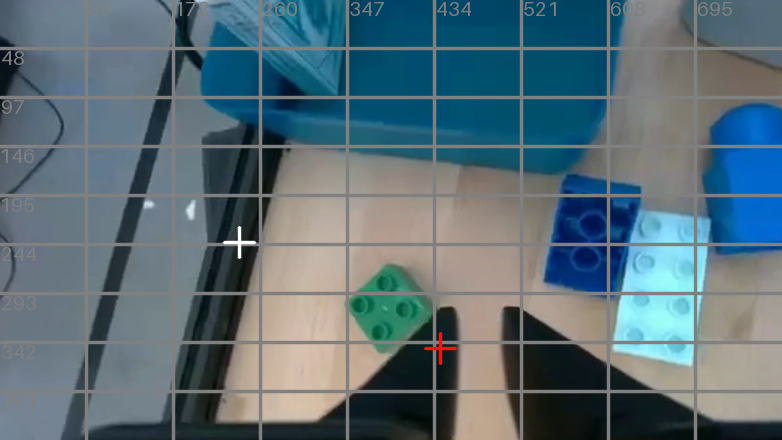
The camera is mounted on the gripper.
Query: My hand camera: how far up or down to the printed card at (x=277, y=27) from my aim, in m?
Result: 0.077 metres up
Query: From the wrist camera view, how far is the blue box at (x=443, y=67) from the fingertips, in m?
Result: 0.186 metres
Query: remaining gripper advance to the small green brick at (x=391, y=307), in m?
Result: 0.101 metres
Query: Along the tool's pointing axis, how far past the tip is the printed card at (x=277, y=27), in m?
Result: 0.138 metres
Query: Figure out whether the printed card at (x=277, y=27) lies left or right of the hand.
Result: left
